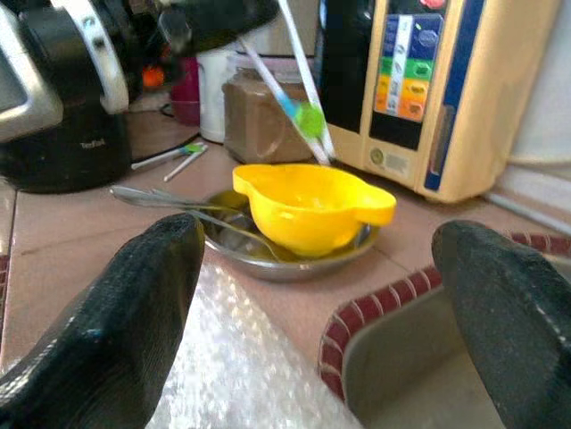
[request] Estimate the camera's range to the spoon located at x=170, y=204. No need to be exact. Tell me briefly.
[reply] Estimated at 31 cm.
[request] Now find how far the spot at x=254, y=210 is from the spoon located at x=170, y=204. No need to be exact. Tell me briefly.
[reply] Roughly 8 cm in a straight line.
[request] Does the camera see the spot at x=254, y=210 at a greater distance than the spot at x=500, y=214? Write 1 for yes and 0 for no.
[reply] 0
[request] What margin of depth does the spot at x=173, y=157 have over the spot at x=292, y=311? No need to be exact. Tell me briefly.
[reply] 27 cm more distance.
